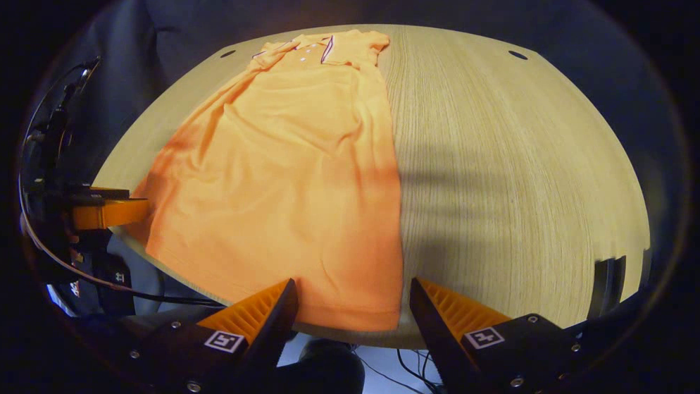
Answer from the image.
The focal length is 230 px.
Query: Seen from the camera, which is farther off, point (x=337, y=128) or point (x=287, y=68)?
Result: point (x=287, y=68)
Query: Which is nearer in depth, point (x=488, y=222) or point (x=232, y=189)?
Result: point (x=488, y=222)
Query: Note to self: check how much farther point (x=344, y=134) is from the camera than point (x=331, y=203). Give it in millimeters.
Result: approximately 36 mm
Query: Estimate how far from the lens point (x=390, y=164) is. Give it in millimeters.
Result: approximately 177 mm
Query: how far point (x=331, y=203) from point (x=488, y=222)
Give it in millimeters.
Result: approximately 117 mm
